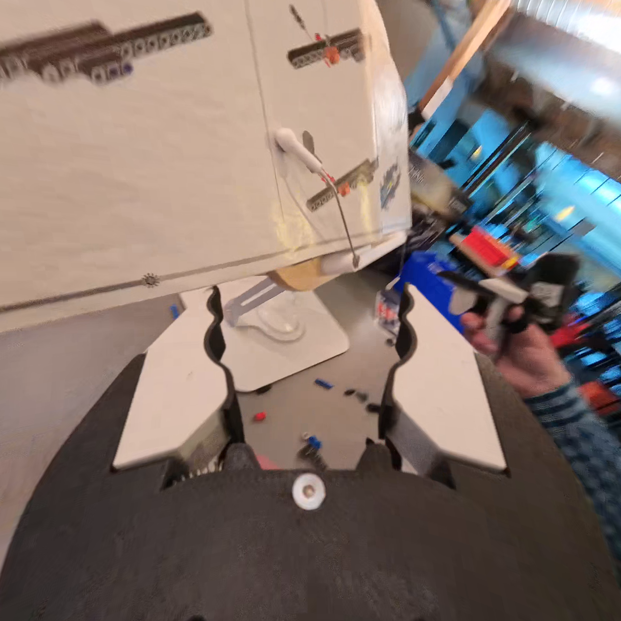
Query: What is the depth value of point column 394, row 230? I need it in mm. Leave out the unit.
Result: 315
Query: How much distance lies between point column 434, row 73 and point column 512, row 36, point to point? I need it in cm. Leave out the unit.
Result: 154.0
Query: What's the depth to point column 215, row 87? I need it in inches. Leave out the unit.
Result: 4.4
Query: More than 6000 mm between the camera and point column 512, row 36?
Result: no
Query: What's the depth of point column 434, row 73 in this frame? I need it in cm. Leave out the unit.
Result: 447.4
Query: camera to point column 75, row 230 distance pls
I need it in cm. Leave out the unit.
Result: 9.3
